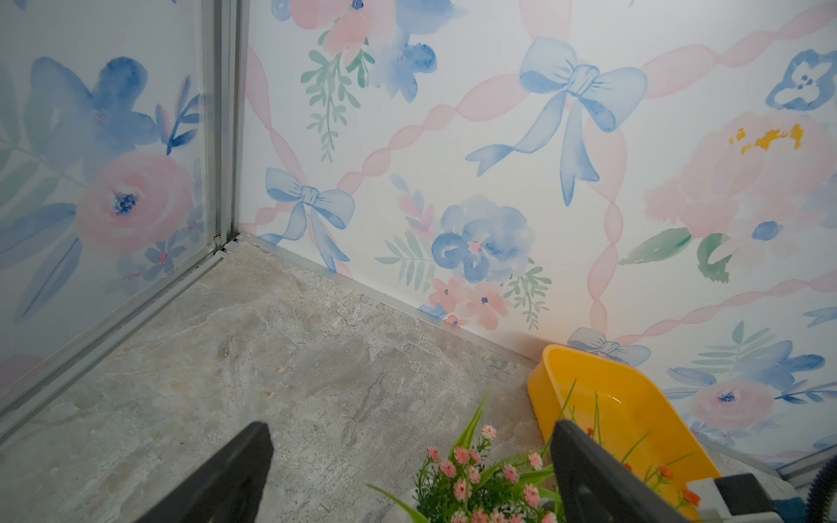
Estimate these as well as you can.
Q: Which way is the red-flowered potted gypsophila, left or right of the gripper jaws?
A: Right
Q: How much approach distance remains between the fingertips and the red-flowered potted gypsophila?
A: Approx. 1.2 inches
